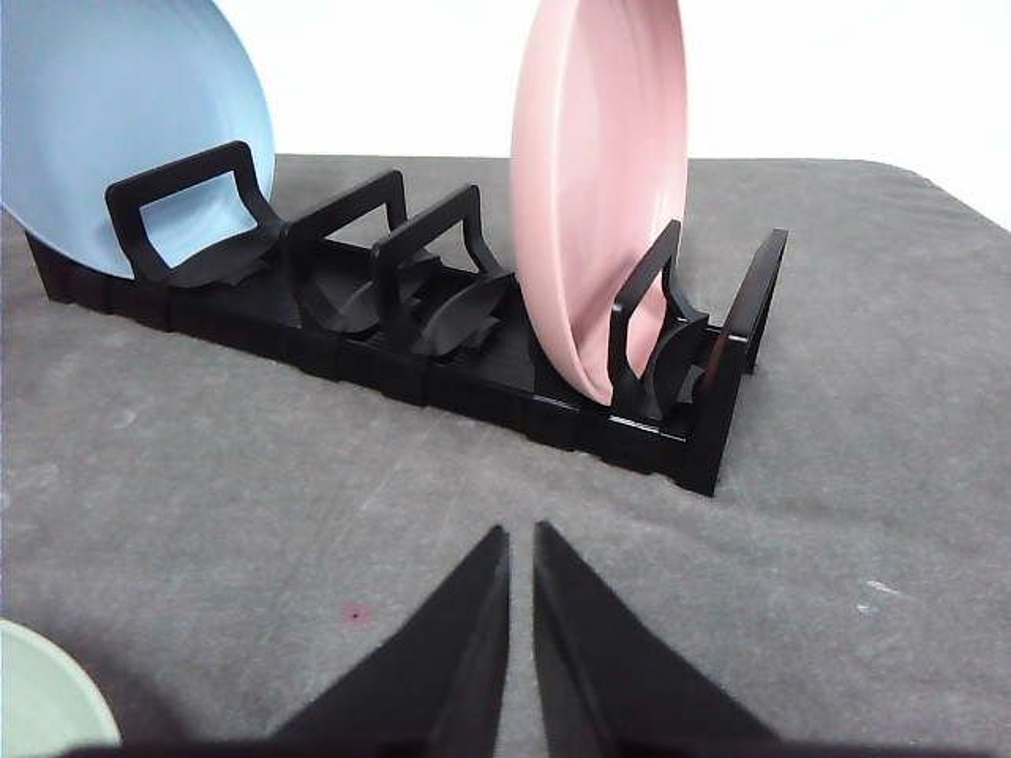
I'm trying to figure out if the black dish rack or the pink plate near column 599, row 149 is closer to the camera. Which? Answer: The pink plate
